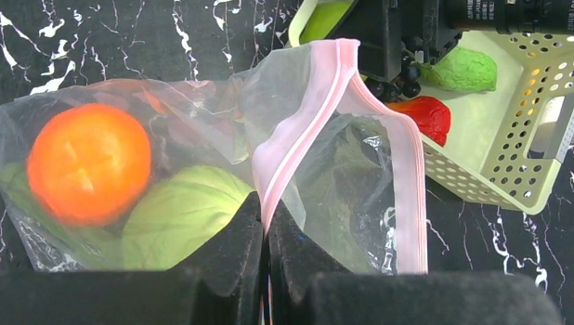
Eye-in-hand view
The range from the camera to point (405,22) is eleven inches.
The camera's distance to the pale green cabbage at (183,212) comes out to eleven inches.
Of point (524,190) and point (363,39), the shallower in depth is point (363,39).
